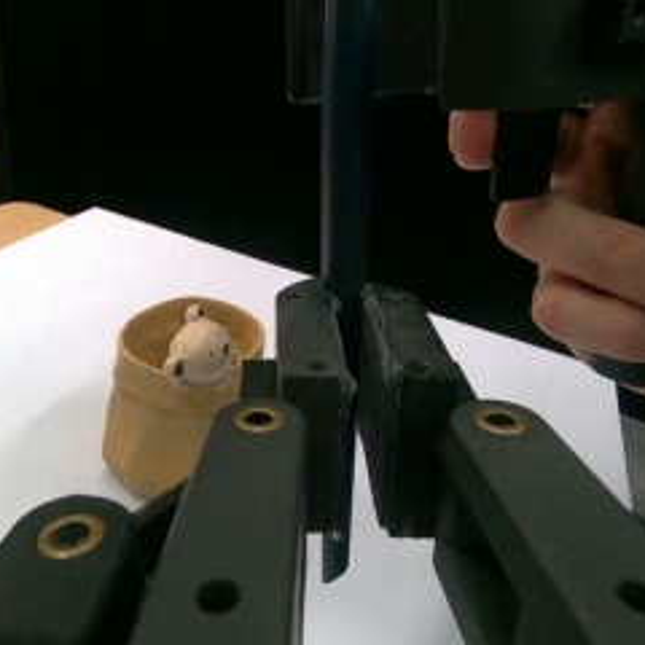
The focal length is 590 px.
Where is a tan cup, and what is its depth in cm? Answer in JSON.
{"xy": [178, 391], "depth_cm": 25.8}
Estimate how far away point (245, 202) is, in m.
1.097
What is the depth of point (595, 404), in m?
0.423
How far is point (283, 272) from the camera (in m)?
0.528
